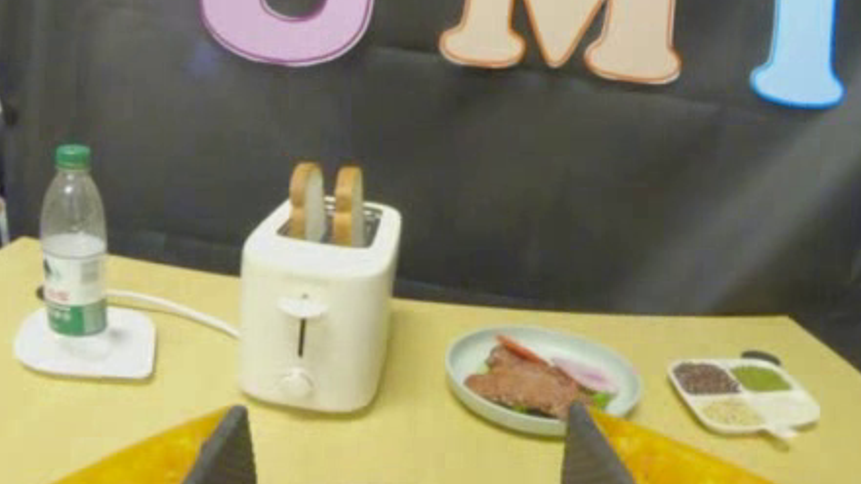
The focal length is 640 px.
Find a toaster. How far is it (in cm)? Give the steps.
Pixel: (313, 283)
Edge pixels: (241, 295), (389, 312)
Size in pixels = √((389 − 241)² + (312 − 295)²) = 149 px
Physical size ≈ 12.3 cm
Depth = focal length × physical size ÷ size in pixels = 640 × 12.3 ÷ 149 = 52.8 cm
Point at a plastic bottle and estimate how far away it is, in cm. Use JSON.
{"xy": [71, 205], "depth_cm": 49.6}
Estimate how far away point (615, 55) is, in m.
0.865
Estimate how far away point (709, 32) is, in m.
0.855
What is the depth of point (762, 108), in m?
0.875
